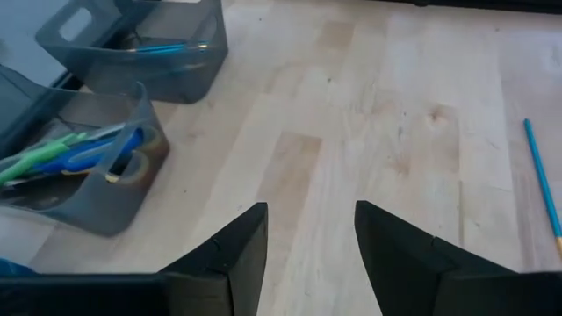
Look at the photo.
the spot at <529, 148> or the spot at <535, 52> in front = spot at <529, 148>
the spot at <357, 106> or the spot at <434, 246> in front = spot at <434, 246>
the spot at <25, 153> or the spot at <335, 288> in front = spot at <335, 288>
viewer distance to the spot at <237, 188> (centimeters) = 29.1
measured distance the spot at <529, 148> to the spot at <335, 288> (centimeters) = 24.3
